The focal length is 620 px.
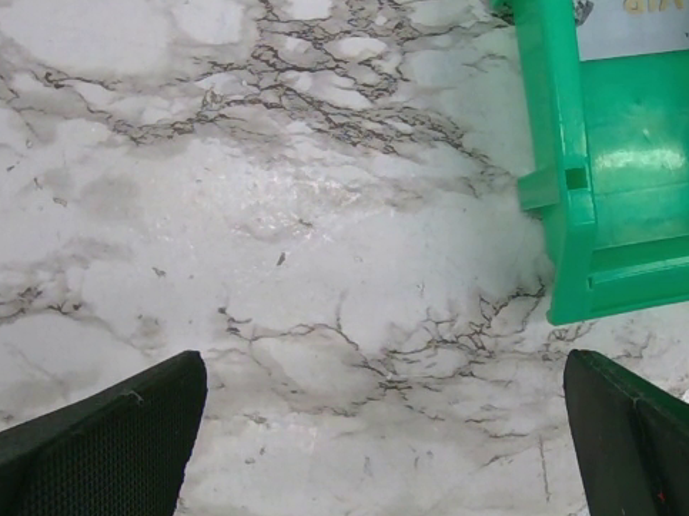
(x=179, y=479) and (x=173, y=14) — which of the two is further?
(x=173, y=14)

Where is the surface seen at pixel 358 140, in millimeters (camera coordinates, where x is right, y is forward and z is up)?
(7, 281, 52)

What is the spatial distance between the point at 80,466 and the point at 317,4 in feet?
0.776

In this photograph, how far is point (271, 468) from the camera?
28.9 centimetres

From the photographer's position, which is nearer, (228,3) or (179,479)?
(179,479)

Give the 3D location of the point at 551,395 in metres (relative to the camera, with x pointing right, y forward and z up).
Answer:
(0.097, 0.277, -0.064)

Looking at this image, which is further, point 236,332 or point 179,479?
point 236,332

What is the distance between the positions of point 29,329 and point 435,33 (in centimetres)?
22.8

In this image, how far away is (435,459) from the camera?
28.2 cm

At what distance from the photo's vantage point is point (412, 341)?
28.2cm

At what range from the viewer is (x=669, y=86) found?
0.874 ft

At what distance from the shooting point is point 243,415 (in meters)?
0.289

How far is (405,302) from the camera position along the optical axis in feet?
0.923

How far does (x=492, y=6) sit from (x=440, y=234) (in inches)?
4.08

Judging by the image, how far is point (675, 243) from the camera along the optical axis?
0.255 meters

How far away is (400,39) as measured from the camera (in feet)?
0.914

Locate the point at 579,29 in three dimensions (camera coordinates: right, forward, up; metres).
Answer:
(0.104, 0.267, 0.101)

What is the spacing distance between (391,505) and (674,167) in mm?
203

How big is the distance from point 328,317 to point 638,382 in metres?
0.184

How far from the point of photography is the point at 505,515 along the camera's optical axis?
28.0cm

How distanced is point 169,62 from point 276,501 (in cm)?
20.5
